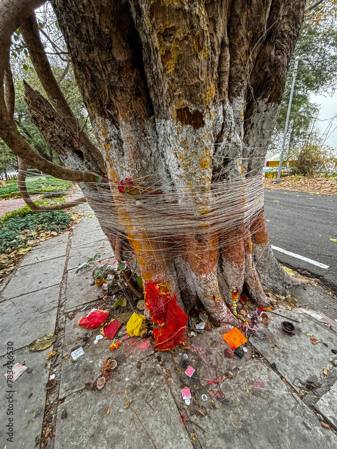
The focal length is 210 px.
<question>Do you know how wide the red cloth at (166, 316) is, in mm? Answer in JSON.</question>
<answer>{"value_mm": 236}</answer>
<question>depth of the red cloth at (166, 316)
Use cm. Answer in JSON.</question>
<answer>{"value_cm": 157}</answer>
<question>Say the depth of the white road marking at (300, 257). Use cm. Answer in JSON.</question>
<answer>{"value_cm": 266}</answer>
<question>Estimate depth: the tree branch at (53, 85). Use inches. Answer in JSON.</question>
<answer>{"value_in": 58}</answer>
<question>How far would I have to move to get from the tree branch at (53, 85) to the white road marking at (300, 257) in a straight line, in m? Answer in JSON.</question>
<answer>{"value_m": 3.03}</answer>
